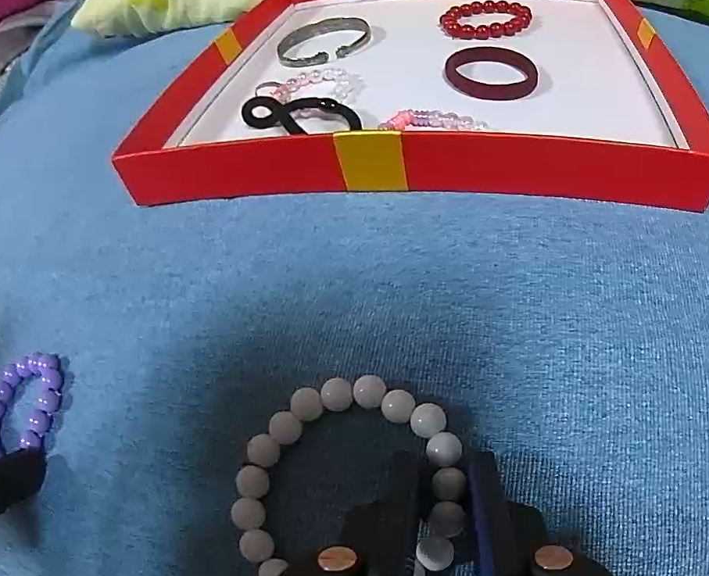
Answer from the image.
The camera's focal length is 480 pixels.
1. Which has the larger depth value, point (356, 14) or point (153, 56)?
Point (153, 56).
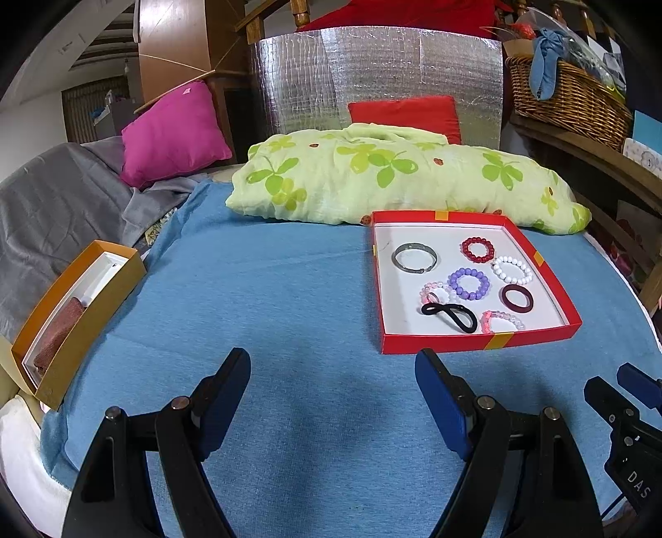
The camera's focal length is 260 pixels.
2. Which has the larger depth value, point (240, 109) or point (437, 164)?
Point (240, 109).
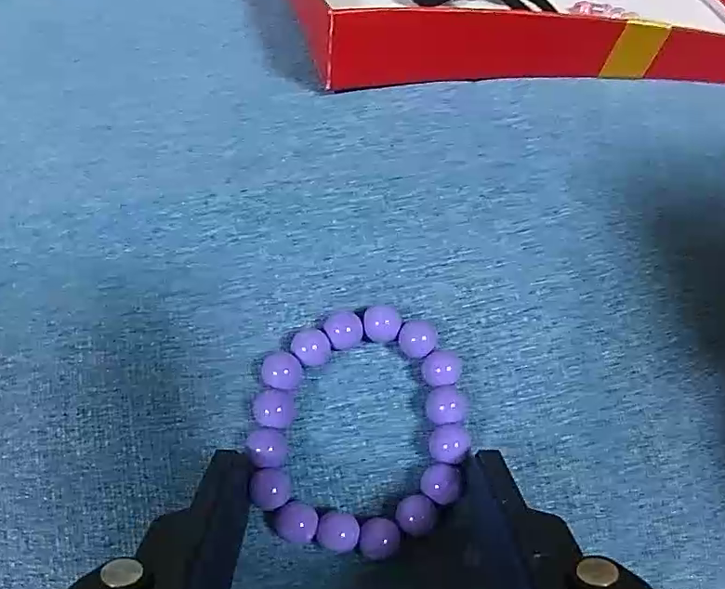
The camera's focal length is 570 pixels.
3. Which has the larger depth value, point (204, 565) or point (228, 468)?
Point (228, 468).
